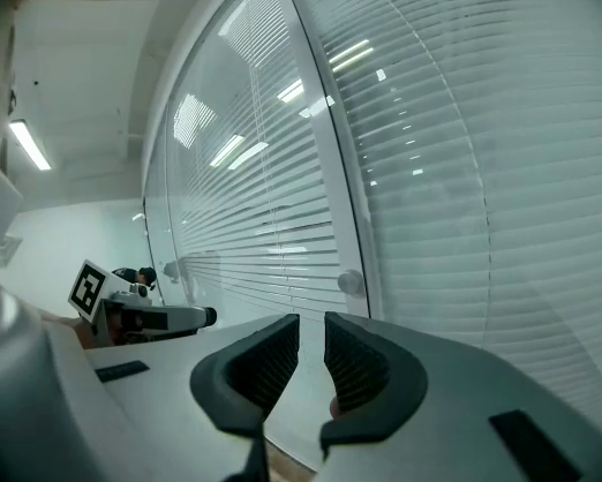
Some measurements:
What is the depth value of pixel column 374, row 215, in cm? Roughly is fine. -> 23 centimetres
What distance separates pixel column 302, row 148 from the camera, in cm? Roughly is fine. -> 28 centimetres
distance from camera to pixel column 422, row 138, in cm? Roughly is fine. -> 17 centimetres
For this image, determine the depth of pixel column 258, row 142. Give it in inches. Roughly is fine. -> 14 inches
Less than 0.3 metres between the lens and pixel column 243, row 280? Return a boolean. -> false
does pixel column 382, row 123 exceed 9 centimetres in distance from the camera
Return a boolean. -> true
